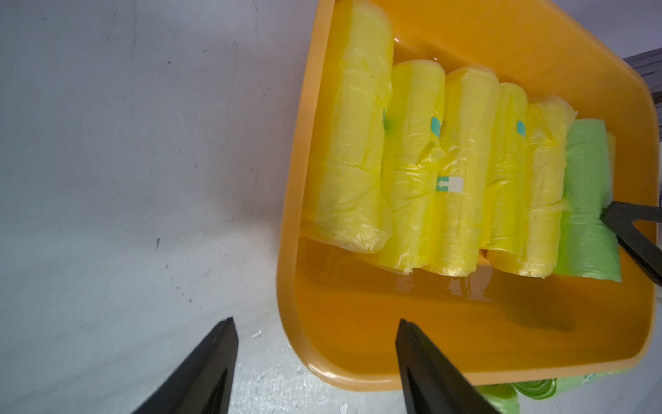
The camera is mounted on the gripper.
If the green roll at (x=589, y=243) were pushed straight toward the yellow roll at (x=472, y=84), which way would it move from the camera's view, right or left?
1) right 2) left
2
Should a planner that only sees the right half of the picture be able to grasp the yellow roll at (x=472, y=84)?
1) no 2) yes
2
